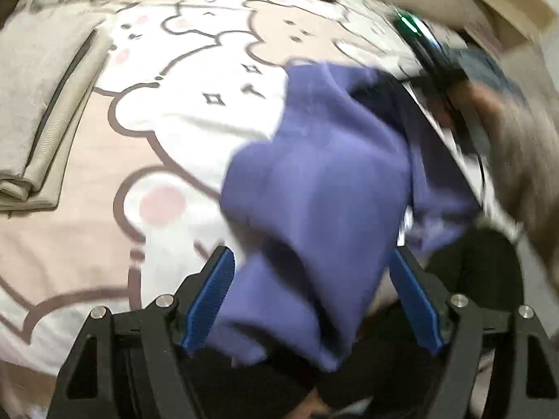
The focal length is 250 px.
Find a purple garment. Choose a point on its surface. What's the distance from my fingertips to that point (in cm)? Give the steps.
Where the fingertips would meet: at (309, 249), depth ≈ 13.1 cm
Purple garment: at (329, 190), depth ≈ 21.8 cm
Ahead = object depth - fingertip depth = 21.8 - 13.1 = 8.7 cm
Right of the fingertips ≈ 1.7 cm
Down from the fingertips ≈ -2.9 cm
Distance = √(ahead² + right² + down²) = √(8.7² + 1.7² + (-2.9)²) = 9.3 cm
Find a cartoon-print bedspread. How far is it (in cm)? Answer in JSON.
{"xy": [190, 85], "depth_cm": 30.5}
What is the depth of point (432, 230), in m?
0.30
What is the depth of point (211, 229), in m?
0.22
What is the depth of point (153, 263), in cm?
18.1
